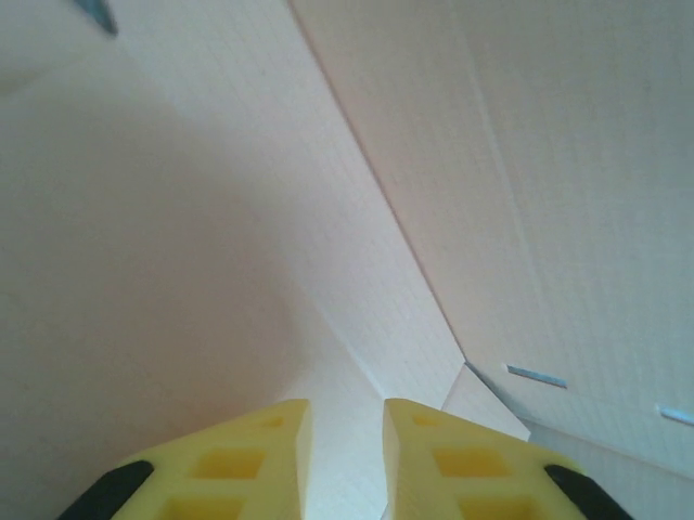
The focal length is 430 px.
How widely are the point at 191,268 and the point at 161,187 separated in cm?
1.6

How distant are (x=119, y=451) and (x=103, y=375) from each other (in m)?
0.01

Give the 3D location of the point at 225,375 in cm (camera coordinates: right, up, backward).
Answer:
(-2.4, -2.4, -8.9)

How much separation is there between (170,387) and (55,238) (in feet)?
0.11

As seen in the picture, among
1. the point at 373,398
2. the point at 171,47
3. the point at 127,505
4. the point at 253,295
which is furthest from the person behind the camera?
the point at 373,398

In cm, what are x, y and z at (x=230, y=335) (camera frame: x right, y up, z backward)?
(-2.4, -1.6, -9.1)

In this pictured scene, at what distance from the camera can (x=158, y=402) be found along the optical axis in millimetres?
77

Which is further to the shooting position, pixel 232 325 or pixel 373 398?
pixel 373 398

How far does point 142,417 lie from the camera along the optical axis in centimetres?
7.5

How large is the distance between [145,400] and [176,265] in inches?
0.97

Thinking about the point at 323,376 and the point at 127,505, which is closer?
the point at 127,505

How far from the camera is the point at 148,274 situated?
0.248 ft

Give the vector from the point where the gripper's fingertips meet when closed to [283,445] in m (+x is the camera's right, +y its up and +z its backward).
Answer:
(-0.011, 0.005, 0.024)

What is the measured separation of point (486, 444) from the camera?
7.0 cm

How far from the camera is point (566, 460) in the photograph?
0.212ft

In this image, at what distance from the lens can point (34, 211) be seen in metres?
0.07

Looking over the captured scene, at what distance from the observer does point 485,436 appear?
72 millimetres

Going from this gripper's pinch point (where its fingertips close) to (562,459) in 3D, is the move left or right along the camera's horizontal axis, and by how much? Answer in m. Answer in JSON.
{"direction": "right", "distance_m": 0.033}

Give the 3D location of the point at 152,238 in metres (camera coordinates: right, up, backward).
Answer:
(-0.035, 0.004, -0.078)

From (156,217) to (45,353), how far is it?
0.03 m

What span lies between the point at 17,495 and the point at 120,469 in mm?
20

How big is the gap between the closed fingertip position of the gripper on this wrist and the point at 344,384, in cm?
2.5

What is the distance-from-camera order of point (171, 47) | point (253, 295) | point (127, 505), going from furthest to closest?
1. point (253, 295)
2. point (171, 47)
3. point (127, 505)

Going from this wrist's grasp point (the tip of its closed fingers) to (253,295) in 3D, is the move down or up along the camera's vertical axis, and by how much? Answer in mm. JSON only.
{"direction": "up", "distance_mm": 27}

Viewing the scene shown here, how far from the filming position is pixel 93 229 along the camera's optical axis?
0.233 ft

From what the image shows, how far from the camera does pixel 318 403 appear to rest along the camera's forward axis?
112mm
